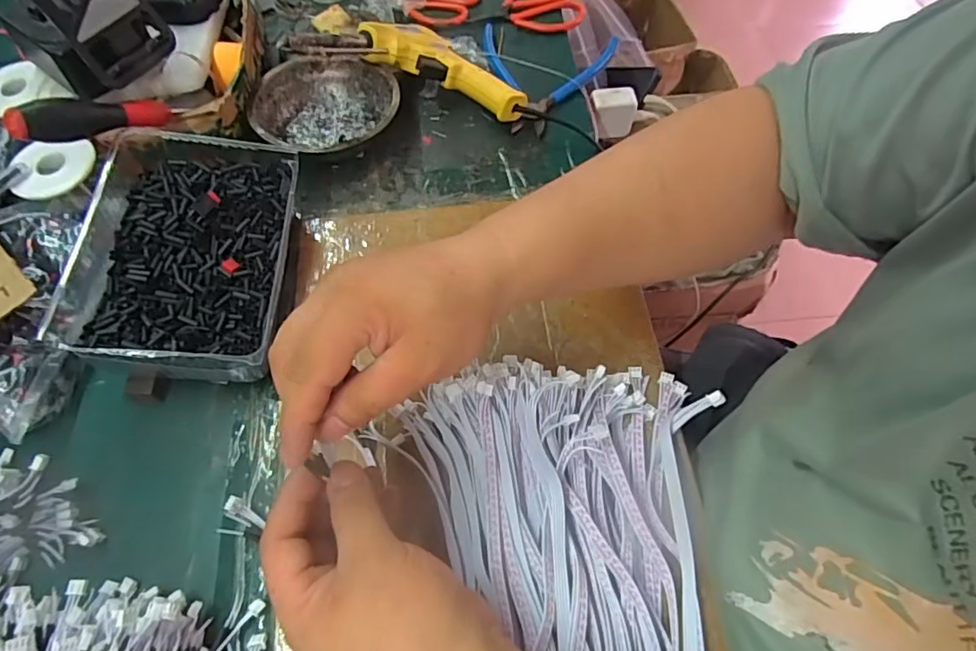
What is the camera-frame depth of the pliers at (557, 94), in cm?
52.1
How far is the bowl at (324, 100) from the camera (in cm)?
50.1
